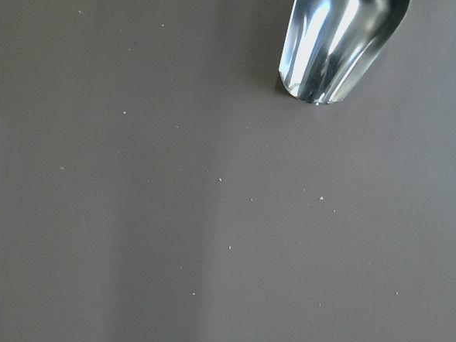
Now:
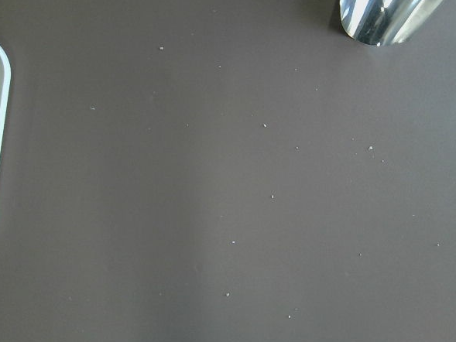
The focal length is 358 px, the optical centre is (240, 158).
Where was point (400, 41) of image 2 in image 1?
[340, 100]
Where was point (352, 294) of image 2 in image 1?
out of view
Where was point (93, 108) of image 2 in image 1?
[62, 168]
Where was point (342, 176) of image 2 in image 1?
[296, 226]
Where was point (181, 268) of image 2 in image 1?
[143, 321]
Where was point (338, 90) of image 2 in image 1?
[287, 145]
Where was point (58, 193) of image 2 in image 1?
[27, 248]
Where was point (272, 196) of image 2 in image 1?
[229, 247]
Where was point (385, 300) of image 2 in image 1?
out of view
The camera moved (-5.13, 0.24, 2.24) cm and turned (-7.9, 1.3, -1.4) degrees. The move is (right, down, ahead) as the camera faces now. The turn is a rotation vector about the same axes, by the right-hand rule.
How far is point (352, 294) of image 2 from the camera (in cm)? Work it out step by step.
Same point in image 1: out of view, so can't triangulate
Estimated depth ≈ 36.2 cm
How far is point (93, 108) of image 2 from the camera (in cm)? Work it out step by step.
Same point in image 1: (62, 168)
Lens distortion: small
With the camera's turn undone = (62, 168) rotated by (7.9, -1.3, 1.4) degrees = (51, 114)
Disparity in x = 51 - 93 = -42 px
Pixels from centre = 51 - 240 = -189 px
Depth = (focal length × move right - pixels from centre × move ahead) / disparity = (358 × (-5.13) - (-189) × 2.24) / (-42) = (-1836.54 - (-423.36)) / (-42) = -1413.18 / (-42) = 33.6 cm
